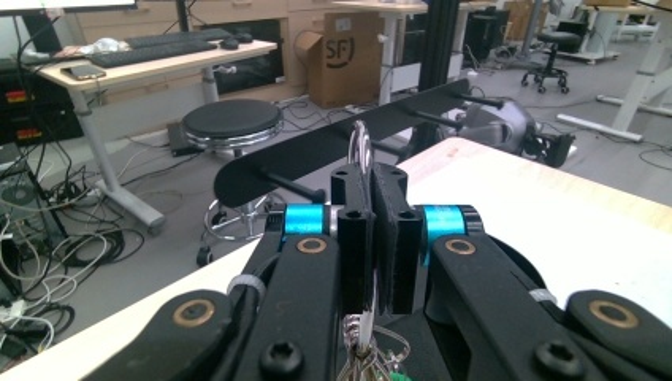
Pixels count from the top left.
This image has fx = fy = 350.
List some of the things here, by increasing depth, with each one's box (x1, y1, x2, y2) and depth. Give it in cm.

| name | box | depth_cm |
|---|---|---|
| black round stool | [182, 98, 282, 240] | 102.1 |
| smartphone | [62, 65, 106, 81] | 104.7 |
| black computer tower | [0, 143, 67, 254] | 121.0 |
| black keyboard | [89, 40, 217, 68] | 125.3 |
| black computer mouse | [219, 38, 239, 51] | 139.3 |
| black keyboard | [125, 29, 231, 49] | 155.0 |
| cardboard box | [295, 13, 382, 108] | 244.9 |
| black computer tower | [204, 19, 285, 94] | 265.6 |
| black office chair | [521, 32, 582, 94] | 290.9 |
| black computer tower | [463, 6, 509, 62] | 343.1 |

